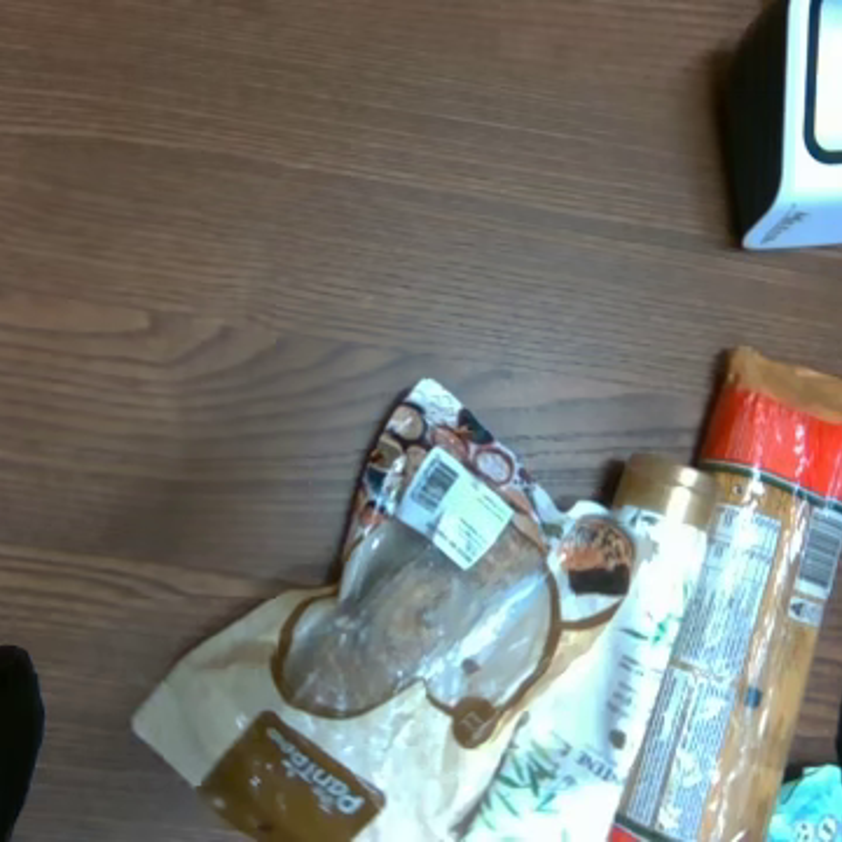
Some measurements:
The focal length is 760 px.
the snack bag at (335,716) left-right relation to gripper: Left
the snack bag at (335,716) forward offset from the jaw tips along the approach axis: 17.8 centimeters
